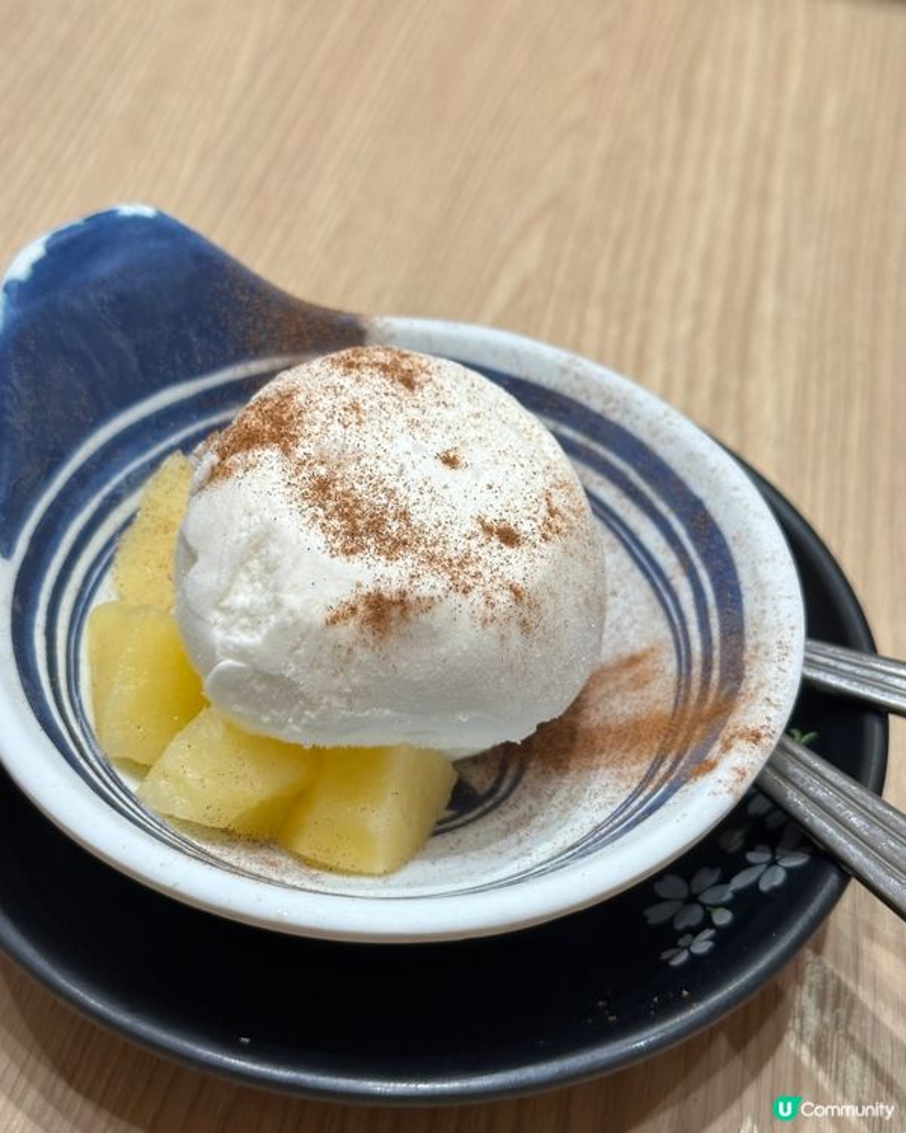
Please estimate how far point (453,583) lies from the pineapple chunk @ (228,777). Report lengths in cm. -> They're about 4.4 centimeters apart.
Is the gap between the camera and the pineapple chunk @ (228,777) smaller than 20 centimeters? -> No.
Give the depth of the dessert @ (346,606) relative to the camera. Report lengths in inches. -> It's roughly 10.4 inches from the lens.
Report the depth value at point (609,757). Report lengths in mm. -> Approximately 294 millimeters.
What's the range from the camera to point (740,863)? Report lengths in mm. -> Somewhere near 277 millimeters.
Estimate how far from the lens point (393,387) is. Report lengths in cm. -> Around 29.4 centimeters.
